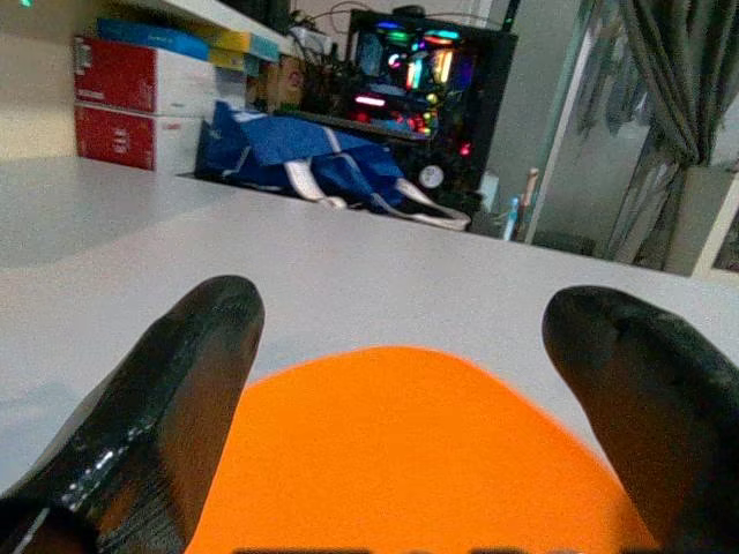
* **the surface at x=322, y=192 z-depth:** 34 inches
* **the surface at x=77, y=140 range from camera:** 32 inches
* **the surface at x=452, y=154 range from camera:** 41 inches
